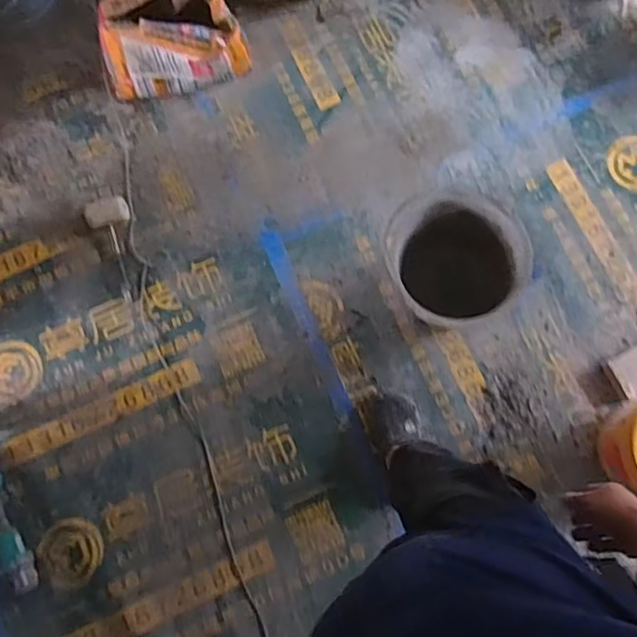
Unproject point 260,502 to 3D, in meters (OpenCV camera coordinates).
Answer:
(-0.139, 0.448, 1.449)

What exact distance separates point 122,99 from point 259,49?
0.423 meters

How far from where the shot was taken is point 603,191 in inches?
61.35

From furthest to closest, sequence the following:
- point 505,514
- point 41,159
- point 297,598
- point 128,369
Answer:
1. point 41,159
2. point 128,369
3. point 297,598
4. point 505,514

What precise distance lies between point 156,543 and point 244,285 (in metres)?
0.672

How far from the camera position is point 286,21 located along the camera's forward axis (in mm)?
1721

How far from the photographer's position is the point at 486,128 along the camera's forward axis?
1.623m

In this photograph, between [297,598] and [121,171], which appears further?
[121,171]

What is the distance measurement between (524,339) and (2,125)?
1602 mm

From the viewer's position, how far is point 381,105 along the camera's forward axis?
1651 mm

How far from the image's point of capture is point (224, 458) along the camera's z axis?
147.5 centimetres

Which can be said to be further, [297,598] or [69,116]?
[69,116]

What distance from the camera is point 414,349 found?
149.8 centimetres

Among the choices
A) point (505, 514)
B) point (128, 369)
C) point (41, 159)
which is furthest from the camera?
point (41, 159)

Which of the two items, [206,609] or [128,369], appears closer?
[206,609]

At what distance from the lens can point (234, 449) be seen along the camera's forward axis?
1.478 meters

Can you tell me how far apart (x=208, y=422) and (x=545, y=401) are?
85.2 centimetres

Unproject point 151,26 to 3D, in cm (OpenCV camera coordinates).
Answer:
(-40.9, -72.0, 144.2)

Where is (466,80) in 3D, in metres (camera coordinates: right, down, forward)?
(0.427, -0.689, 1.652)

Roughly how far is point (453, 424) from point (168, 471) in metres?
0.717

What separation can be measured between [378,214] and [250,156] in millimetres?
411

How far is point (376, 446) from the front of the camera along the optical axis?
144.4 centimetres

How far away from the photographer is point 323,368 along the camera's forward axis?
1507mm
